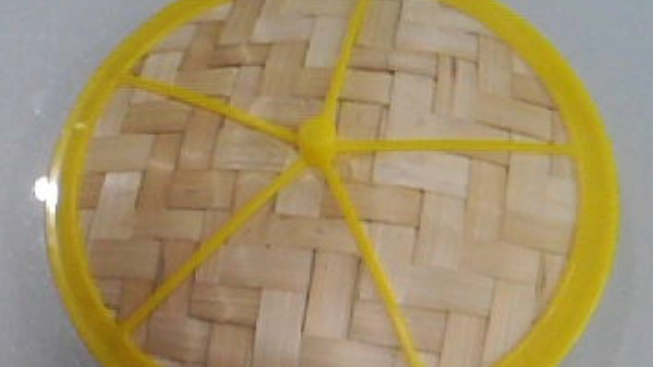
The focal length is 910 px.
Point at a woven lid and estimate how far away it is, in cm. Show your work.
Position in the image: (332, 177)
Edge pixels: (56, 163), (613, 236)
Size in the image = √((613 - 56)² + (236 - 163)²) = 562 px
True size ≈ 21.5 cm
Distance = focal length × true size / size in the image = 910 × 21.5 / 562 = 34.8 cm
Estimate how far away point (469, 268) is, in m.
0.322
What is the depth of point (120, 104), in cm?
37.4
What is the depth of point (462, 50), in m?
0.365
